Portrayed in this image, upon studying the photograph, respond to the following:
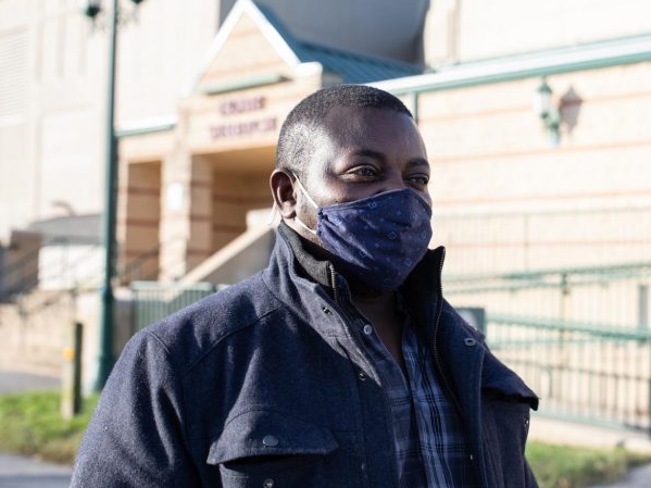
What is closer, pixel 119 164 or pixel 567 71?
pixel 567 71

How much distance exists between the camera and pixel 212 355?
6.65 feet

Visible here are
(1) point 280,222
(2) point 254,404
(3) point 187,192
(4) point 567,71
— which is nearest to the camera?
(2) point 254,404

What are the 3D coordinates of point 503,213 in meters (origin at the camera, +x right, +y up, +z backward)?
(3.05, 0.52, -17.00)

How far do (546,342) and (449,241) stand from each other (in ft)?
17.1

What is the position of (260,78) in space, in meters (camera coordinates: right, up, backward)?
(-1.32, 3.35, -20.37)

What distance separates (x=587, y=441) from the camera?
10.1 meters

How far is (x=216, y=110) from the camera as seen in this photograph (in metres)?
21.8

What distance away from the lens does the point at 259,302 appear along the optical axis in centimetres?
214

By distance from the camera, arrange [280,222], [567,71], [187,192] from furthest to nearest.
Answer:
[187,192] → [567,71] → [280,222]

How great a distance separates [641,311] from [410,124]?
12971 millimetres

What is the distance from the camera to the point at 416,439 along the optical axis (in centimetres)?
214

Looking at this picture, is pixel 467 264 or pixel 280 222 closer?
pixel 280 222

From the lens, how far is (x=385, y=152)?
2198mm

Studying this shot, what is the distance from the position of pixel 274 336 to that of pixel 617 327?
11870 mm

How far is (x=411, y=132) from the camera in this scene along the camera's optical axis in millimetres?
2246

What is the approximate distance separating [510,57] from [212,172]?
305 inches

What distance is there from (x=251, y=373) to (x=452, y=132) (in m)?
16.1

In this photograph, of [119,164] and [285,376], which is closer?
[285,376]

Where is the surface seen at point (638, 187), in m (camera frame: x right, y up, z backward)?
(4.89, 0.88, -15.35)

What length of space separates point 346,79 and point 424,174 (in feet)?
57.7

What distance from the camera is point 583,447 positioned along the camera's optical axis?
9898mm

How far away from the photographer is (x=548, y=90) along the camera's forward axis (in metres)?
16.0
